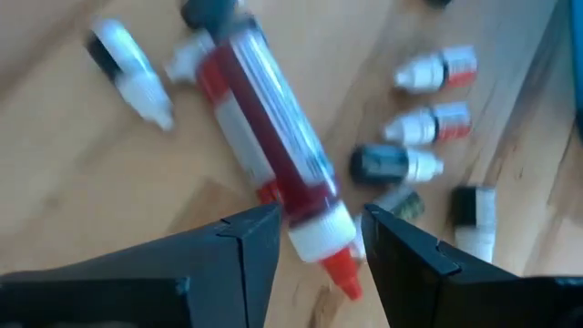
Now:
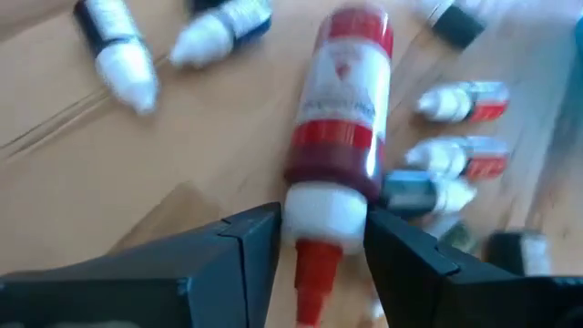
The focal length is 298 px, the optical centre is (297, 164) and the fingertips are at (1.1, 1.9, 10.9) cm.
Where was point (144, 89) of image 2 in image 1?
[163, 110]
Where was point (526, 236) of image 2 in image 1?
[480, 190]
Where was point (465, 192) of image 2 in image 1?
[432, 163]
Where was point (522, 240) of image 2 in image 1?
[477, 193]
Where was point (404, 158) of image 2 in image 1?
[384, 132]
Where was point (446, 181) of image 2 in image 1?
[417, 154]
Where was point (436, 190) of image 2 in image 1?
[408, 162]
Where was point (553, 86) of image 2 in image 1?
[530, 34]
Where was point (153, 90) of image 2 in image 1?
[169, 109]
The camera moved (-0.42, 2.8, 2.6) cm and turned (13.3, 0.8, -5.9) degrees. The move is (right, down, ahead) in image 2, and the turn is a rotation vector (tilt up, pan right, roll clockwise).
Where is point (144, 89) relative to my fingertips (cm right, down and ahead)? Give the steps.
Same point in image 1: (163, 110)
Lens distortion: small
With the camera's turn undone = (163, 110) rotated by (-13.3, -0.8, 5.9) degrees = (163, 166)
Parallax in y = 166 - 89 = 77 px
Pixels from centre = 166 - 164 = 2 px
Depth = (focal length * move down - pixels from centre * move ahead) / parallax = (298 * 2.8 - 2 * 2.6) / 77 = (834.4 - 5.2) / 77 = 829.2 / 77 = 10.8 cm
Right of the camera = (x - centre x) * depth / focal length = (144 - 297) * 10.8 / 298 = -5.5 cm
Down from the camera = (y - centre y) * depth / focal length = (89 - 164) * 10.8 / 298 = -2.7 cm
Offset = (right, down, depth) - fingertips = (-5.5, -2.7, 10.8) - (1.1, 1.9, 10.9) = (-6.6, -4.6, -0.1) cm
Would closing now pinch that exact spot? no
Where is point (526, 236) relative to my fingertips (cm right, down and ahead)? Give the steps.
Same point in image 1: (480, 190)
Lens distortion: small
With the camera's turn undone = (480, 190) rotated by (-13.3, -0.8, 5.9) degrees = (477, 282)
Parallax in x = 477 - 526 = -49 px
Pixels from centre = 477 - 297 = 180 px
Depth = (focal length * move right - pixels from centre * move ahead) / parallax = (298 * (-0.42) - 180 * 2.6) / (-49) = (-125.16 - 468) / (-49) = -593.16 / (-49) = 12.1 cm
Right of the camera = (x - centre x) * depth / focal length = (526 - 297) * 12.1 / 298 = 9.3 cm
Down from the camera = (y - centre y) * depth / focal length = (236 - 164) * 12.1 / 298 = 2.9 cm
Offset = (right, down, depth) - fingertips = (9.3, 2.9, 12.1) - (1.1, 1.9, 10.9) = (8.2, 1.0, 1.2) cm
Would closing now pinch that exact spot? no
